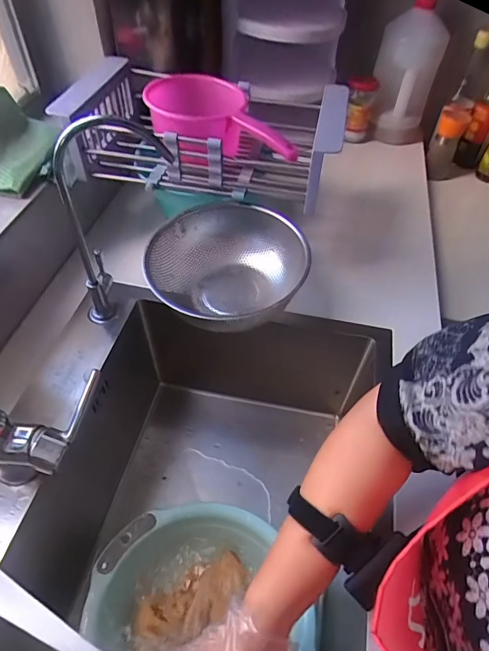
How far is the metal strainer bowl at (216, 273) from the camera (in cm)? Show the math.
Edge pixels: (142, 265), (310, 265)
Physical size: about 23.8 cm
Apparent size = 310 - 142 = 168 px
Focal length: about 410 px
Distance from the camera = focal length * physical size / apparent size = 410 * 23.8 / 168 = 58.1 cm
